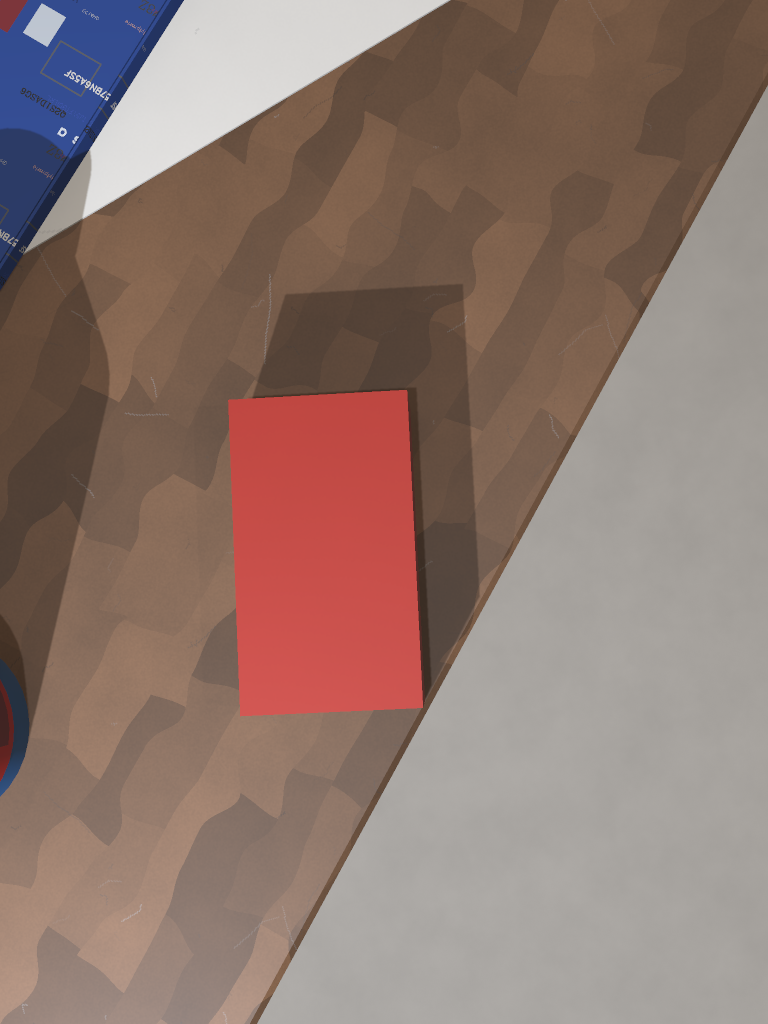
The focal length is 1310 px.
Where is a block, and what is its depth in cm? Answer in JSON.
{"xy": [325, 553], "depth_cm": 37.8}
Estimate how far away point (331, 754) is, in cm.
40.6
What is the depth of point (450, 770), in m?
1.31
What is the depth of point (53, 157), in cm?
41.6
